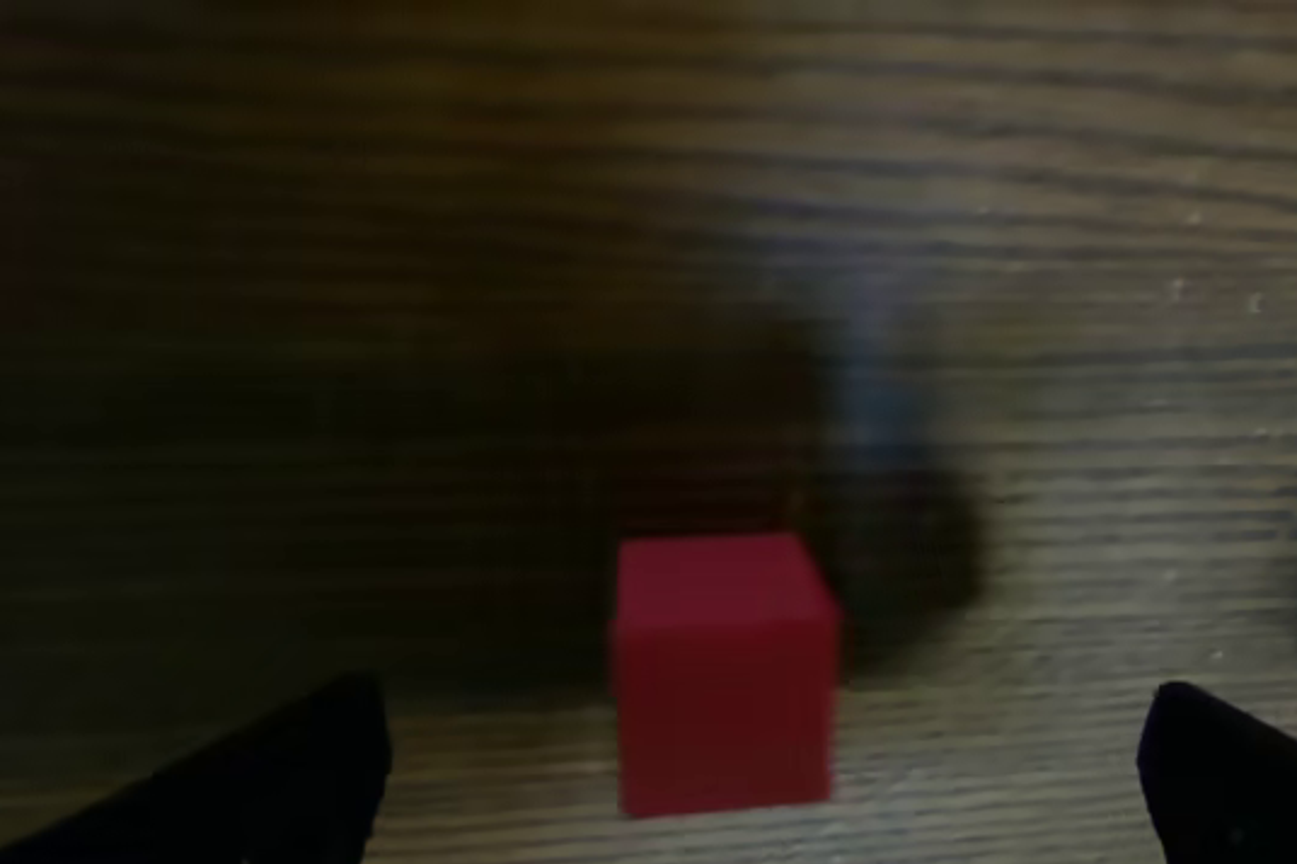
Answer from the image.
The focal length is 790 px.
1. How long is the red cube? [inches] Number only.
1.4
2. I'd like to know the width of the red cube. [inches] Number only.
1.0
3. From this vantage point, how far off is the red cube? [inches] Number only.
3.5
